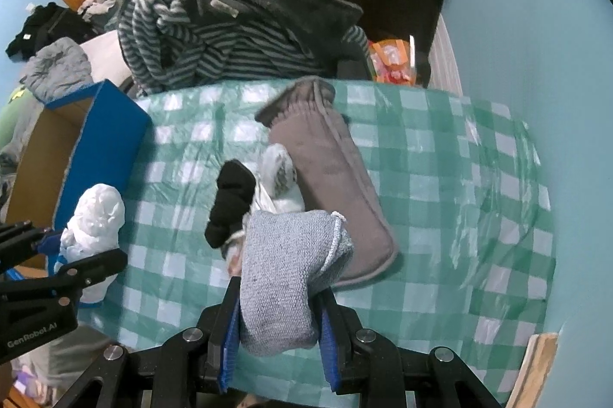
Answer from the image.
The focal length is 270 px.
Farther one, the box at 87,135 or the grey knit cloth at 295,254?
The box.

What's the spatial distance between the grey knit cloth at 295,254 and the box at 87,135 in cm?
31 centimeters.

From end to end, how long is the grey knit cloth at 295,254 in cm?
6 centimeters.

